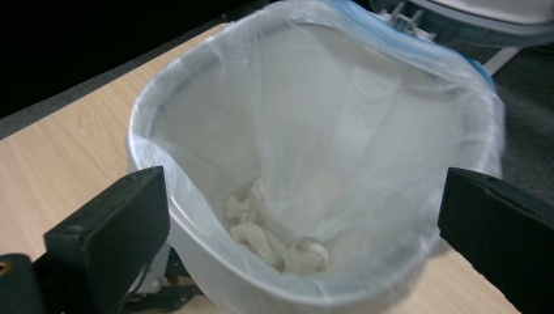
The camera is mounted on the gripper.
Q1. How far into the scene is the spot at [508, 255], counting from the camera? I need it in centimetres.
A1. 6.9 cm

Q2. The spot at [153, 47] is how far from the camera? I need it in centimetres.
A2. 130.3 cm

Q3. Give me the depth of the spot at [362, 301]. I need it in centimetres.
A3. 11.7 cm

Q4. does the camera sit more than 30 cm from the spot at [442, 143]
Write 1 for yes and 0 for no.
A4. 0

